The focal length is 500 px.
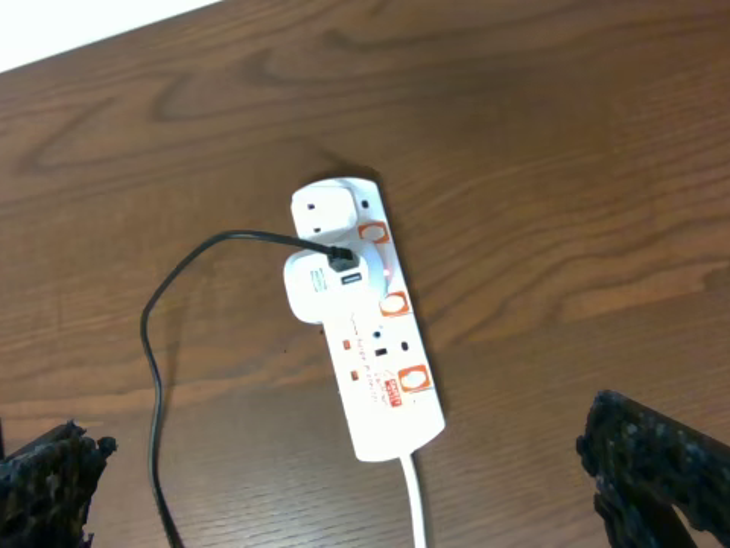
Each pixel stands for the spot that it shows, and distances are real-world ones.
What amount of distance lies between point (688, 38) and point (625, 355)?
26.0 centimetres

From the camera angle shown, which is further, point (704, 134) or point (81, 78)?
point (81, 78)

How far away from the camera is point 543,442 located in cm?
36.5

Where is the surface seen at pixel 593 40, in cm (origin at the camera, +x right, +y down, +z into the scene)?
(18.7, -19.2, 42.1)

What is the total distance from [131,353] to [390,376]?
216 mm

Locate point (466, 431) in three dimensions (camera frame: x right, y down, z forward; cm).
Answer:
(7.3, 11.5, 36.9)

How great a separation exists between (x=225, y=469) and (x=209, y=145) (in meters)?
0.272

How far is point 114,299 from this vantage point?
15.90 inches

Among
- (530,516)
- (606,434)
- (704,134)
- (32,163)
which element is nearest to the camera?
(606,434)

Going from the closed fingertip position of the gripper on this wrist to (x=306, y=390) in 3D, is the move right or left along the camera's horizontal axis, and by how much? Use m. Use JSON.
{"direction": "left", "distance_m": 0.037}

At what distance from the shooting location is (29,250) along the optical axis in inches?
16.43

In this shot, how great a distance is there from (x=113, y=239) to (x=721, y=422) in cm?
48.7

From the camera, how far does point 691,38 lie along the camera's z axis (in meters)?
0.416

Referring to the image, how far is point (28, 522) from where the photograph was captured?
7.0 cm

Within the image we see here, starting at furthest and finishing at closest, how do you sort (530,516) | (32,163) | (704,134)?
(32,163), (704,134), (530,516)

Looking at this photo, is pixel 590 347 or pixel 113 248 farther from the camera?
pixel 113 248

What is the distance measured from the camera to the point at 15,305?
40.8cm

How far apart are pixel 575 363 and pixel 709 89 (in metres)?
0.240

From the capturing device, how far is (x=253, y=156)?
420 millimetres

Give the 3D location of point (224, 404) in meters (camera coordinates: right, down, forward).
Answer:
(-0.112, 0.103, 0.383)

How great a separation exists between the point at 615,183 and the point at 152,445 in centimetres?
41.6

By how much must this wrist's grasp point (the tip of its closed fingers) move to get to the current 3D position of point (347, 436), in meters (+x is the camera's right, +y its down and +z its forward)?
(-0.005, 0.088, 0.279)

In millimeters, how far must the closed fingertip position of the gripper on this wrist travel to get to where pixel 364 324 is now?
266

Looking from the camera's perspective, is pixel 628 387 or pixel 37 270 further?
pixel 37 270

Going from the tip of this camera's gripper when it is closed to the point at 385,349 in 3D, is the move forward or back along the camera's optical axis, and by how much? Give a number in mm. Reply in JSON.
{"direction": "forward", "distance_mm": 262}

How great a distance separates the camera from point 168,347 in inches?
15.48

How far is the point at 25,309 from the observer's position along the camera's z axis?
0.407 m
